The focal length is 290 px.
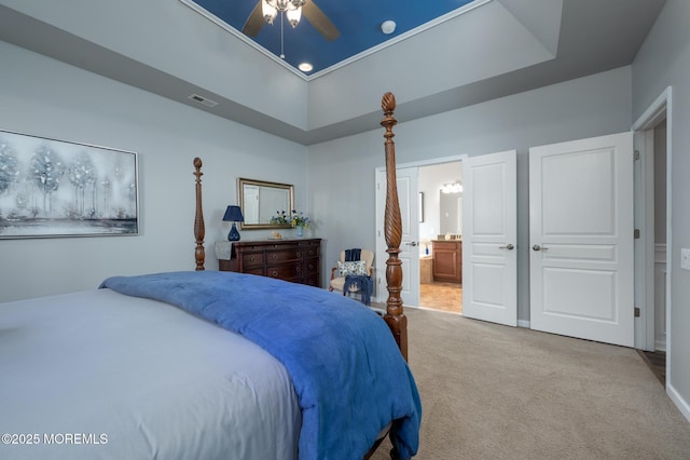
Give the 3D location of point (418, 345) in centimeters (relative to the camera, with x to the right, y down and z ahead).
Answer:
(75, 116, 295)

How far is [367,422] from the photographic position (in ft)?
3.68

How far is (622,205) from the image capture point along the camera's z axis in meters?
2.85

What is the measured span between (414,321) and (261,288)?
2608 mm

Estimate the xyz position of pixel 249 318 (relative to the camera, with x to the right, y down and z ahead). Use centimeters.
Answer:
(-38, 35, 116)

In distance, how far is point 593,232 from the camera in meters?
2.99

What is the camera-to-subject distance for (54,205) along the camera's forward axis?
271 cm

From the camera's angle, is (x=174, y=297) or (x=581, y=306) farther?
(x=581, y=306)

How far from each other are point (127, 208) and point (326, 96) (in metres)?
2.96

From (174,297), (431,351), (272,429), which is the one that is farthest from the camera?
(431,351)

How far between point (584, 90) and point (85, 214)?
5.33 m

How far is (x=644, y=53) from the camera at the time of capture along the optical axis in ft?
8.41

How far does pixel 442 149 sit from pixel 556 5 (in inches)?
73.8

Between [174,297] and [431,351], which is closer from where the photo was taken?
[174,297]

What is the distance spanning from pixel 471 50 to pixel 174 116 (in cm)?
353

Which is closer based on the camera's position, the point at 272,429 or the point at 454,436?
the point at 272,429

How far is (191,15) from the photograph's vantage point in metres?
3.10

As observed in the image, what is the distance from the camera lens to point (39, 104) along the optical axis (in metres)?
2.65

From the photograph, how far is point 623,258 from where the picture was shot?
285cm

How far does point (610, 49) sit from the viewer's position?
8.73 feet

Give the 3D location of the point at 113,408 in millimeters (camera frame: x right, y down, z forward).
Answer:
(-536, 414, 676)

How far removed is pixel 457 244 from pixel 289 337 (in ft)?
18.7

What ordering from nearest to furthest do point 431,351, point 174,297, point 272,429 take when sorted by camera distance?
point 272,429, point 174,297, point 431,351
